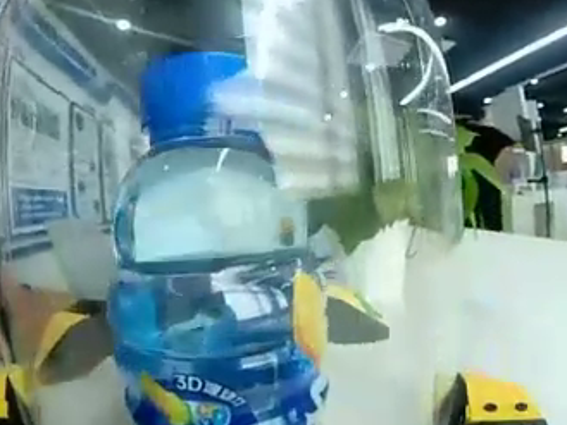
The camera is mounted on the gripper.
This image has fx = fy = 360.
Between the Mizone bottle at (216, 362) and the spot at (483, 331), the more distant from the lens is the spot at (483, 331).
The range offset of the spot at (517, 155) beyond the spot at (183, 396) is 3.1 m.
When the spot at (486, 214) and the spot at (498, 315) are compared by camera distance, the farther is the spot at (486, 214).
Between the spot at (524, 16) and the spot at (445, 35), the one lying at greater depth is the spot at (445, 35).
